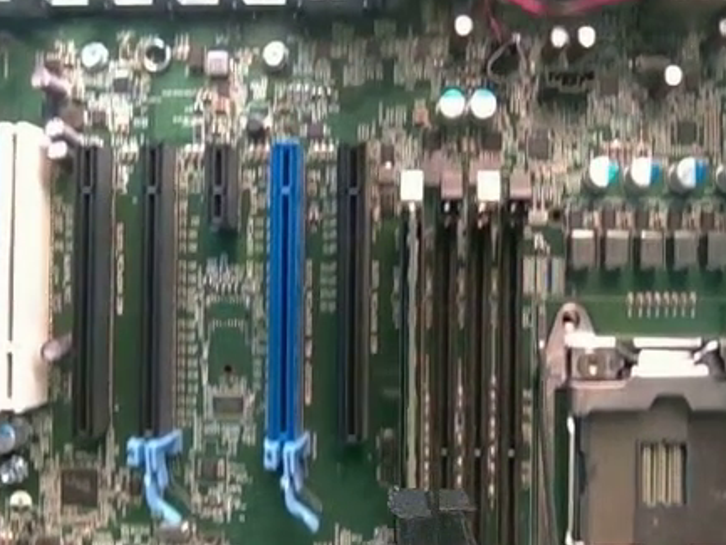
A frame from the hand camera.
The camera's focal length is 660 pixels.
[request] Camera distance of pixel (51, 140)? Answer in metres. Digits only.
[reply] 0.207
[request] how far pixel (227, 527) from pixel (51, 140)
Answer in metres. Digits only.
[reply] 0.133
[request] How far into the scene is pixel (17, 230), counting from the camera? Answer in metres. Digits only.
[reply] 0.205
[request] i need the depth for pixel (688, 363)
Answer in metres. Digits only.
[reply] 0.197
